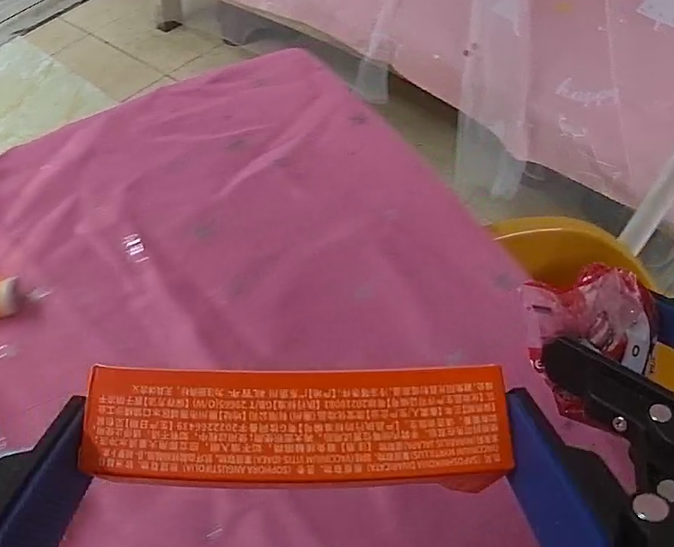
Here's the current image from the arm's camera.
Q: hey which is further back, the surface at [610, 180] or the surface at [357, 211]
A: the surface at [610, 180]
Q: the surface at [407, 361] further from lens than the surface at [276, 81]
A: no
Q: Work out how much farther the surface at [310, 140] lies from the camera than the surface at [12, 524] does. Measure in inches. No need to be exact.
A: 9 in
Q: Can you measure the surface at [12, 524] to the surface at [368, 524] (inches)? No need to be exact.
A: 6 in
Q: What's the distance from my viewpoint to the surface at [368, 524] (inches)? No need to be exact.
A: 7 in
